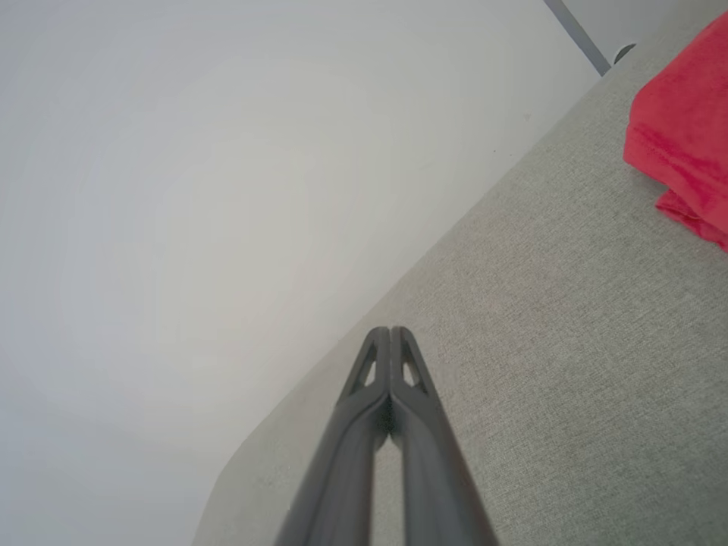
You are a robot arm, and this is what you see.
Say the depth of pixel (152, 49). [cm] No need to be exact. 51
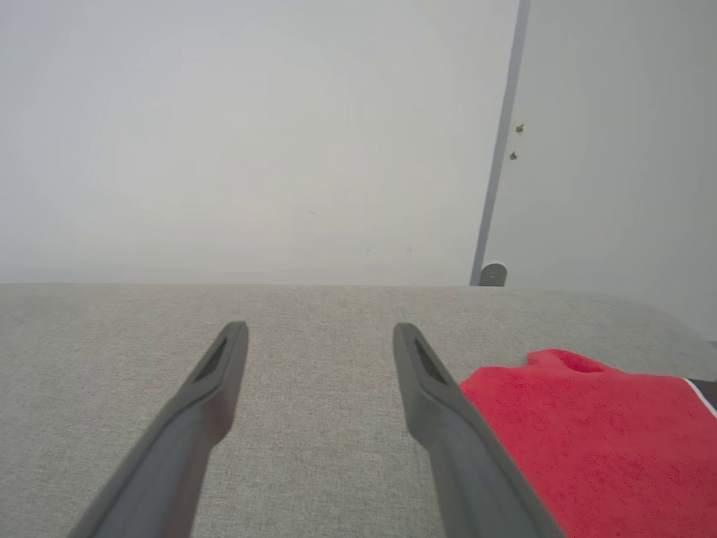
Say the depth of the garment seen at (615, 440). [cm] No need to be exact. 22
